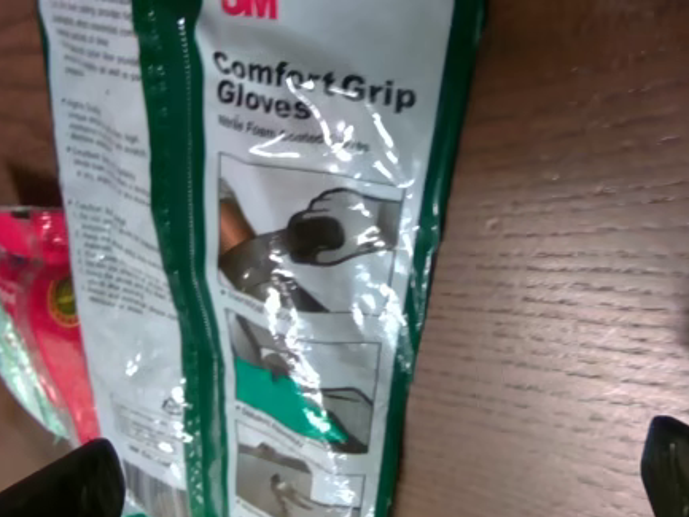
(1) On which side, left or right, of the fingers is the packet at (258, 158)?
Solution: Left.
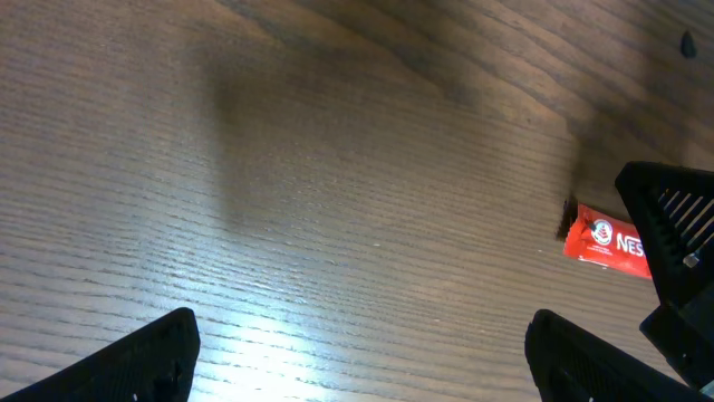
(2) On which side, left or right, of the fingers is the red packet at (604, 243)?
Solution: Right.
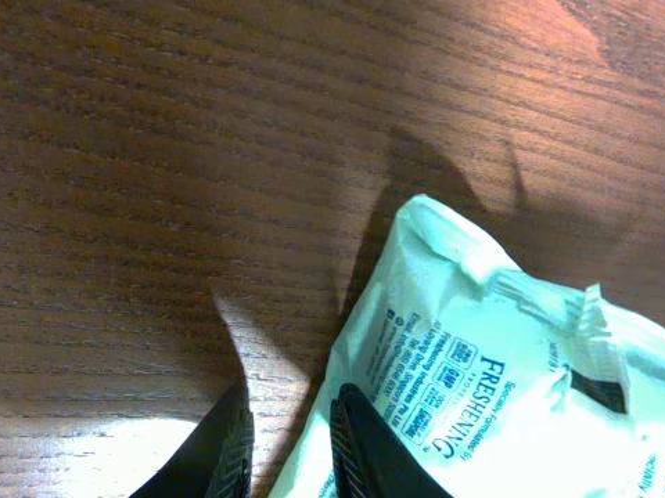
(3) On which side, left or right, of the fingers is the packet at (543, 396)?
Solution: Right.
